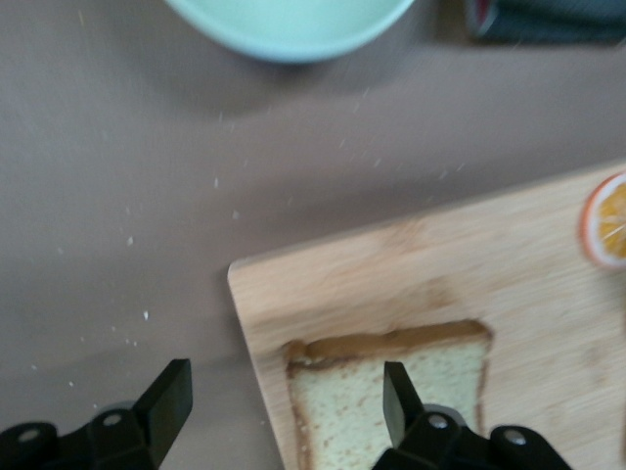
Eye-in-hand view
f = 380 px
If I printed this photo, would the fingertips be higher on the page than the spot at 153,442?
Yes.
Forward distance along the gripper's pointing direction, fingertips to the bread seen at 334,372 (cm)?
Depth-wise, along the approach, the bread seen at 334,372 lies in front of the fingers by 2.9 centimetres.
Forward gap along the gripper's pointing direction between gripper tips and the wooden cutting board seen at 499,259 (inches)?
The along-axis distance from the fingertips to the wooden cutting board seen at 499,259 works out to 2.3 inches.
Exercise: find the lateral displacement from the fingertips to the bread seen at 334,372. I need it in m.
For the fingers to line up with the bread seen at 334,372, the hand should shift 0.021 metres to the right.
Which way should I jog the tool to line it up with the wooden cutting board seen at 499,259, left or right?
Relative to the gripper, the wooden cutting board seen at 499,259 is on the right.
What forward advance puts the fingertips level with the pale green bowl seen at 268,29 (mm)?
In the gripper's forward direction, the gap from the tips to the pale green bowl seen at 268,29 measures 14 millimetres.
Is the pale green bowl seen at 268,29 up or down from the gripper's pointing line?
To aim directly at the pale green bowl seen at 268,29, the end effector must shift, in its own frame, up.
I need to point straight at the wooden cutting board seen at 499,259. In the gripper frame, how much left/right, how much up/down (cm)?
The in-plane displacement from the gripper axis to the wooden cutting board seen at 499,259 amounts to 11.8 centimetres to the right and 4.0 centimetres up.
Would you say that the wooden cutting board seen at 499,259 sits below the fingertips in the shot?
No.
